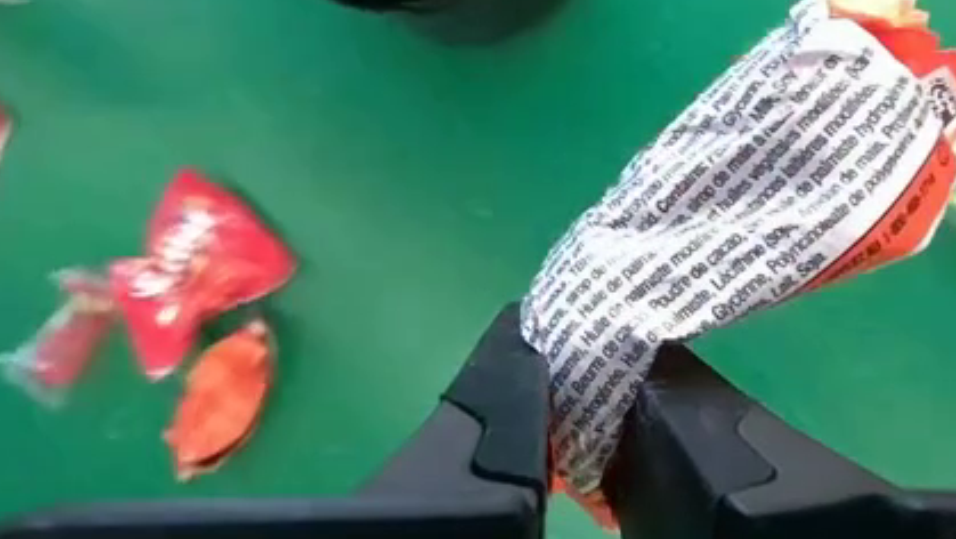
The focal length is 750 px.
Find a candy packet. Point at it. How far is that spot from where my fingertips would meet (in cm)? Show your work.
Where the fingertips would meet: at (599, 352), depth ≈ 10.9 cm
Candy packet: at (44, 364), depth ≈ 36.0 cm
Forward = object depth - fingertip depth = 36.0 - 10.9 = 25.1 cm
Right of the fingertips ≈ -24.6 cm
Down from the fingertips ≈ 4.9 cm
Straight-line distance = √(forward² + right² + down²) = √(25.1² + (-24.6)² + 4.9²) = 35.5 cm
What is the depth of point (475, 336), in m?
0.321
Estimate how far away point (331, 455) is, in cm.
32.6
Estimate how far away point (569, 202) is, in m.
0.322
